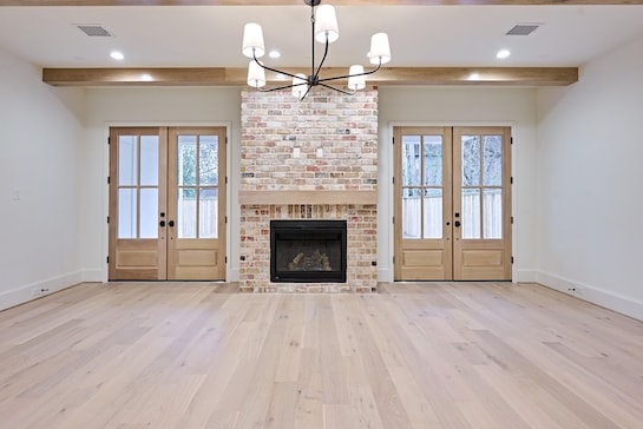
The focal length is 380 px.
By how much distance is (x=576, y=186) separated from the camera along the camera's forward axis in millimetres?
4793

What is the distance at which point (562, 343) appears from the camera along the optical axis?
126 inches

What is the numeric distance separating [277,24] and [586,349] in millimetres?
3862

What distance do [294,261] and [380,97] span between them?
271cm

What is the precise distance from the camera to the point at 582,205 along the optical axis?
470 cm

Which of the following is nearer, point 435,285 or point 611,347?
point 611,347

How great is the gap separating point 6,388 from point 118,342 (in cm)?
84

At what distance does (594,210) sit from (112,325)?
539cm

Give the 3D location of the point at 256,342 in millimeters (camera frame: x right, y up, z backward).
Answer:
(-548, -1072, -3180)

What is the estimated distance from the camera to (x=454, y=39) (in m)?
3.92

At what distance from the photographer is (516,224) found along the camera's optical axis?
18.5 feet

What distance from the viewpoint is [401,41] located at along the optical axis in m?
3.97

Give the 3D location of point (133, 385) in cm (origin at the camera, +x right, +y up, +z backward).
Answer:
(-119, -109, -239)

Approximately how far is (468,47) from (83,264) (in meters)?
5.95

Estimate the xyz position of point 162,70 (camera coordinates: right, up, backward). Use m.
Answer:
(-2.05, 1.86, -4.72)

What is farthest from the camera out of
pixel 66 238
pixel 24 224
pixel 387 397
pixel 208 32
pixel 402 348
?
pixel 66 238

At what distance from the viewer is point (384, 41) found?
2651 millimetres

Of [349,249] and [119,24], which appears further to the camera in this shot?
[349,249]

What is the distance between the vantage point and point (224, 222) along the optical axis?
218 inches

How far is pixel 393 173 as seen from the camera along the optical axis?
18.2 ft

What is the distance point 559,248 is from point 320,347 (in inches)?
152

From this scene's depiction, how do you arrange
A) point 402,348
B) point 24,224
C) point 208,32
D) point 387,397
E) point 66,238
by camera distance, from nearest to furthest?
1. point 387,397
2. point 402,348
3. point 208,32
4. point 24,224
5. point 66,238

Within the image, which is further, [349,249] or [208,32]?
[349,249]
